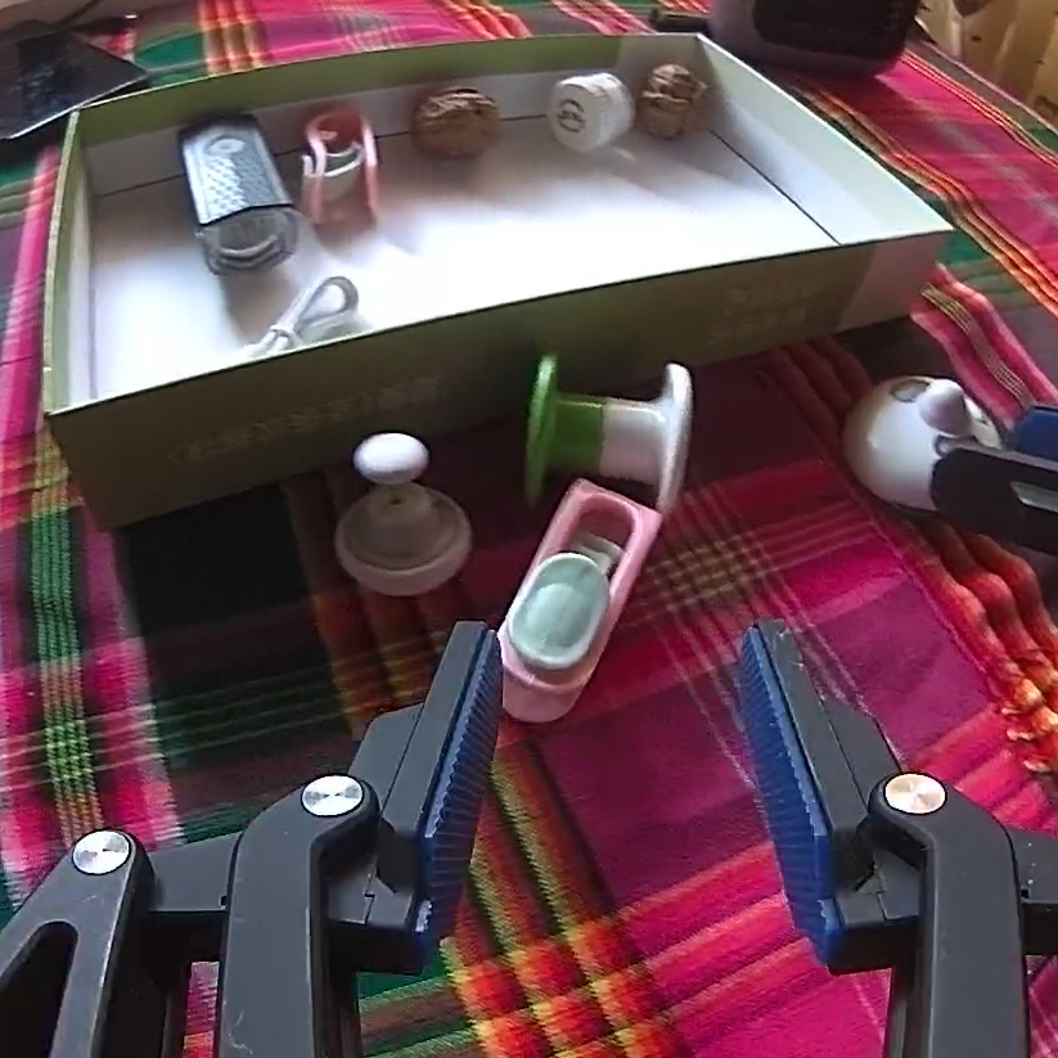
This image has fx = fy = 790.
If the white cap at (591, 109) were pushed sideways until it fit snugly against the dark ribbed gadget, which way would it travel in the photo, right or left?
left
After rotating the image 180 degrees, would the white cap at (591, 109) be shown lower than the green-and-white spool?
yes
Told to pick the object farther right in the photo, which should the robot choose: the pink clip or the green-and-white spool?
the green-and-white spool
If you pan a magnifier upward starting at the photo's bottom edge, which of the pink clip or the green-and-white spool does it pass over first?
the green-and-white spool
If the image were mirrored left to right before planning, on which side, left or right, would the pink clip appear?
right
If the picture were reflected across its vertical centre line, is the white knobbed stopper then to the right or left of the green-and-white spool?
right
